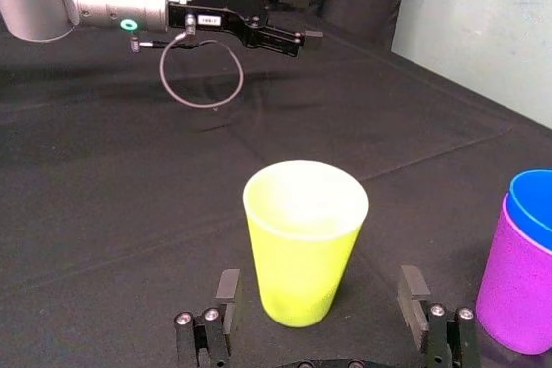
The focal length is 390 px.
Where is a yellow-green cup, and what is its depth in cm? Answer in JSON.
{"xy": [306, 207], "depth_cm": 23.4}
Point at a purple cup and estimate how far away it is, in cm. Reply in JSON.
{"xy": [536, 293], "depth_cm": 19.1}
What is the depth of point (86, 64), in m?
0.543
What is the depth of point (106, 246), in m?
0.270
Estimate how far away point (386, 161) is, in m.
0.385
